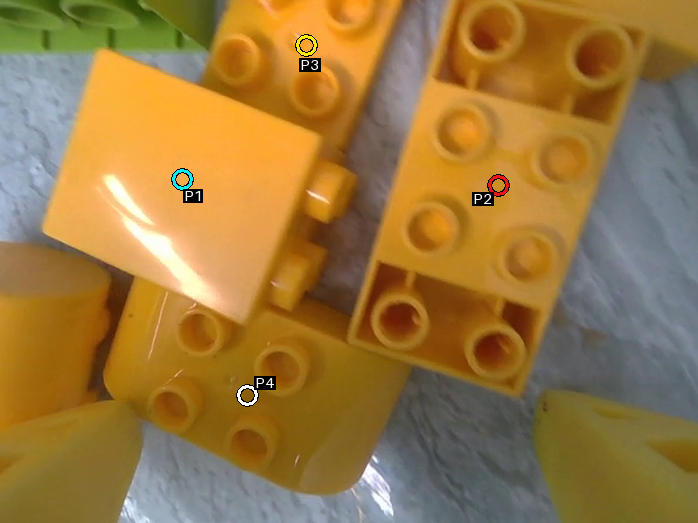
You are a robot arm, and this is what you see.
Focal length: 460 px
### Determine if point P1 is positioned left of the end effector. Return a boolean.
true

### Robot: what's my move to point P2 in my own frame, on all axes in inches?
1.0 inches right, 1.9 inches up and 0.1 inches forward

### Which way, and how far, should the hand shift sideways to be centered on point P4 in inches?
0.7 inches left

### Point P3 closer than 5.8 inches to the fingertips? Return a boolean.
true

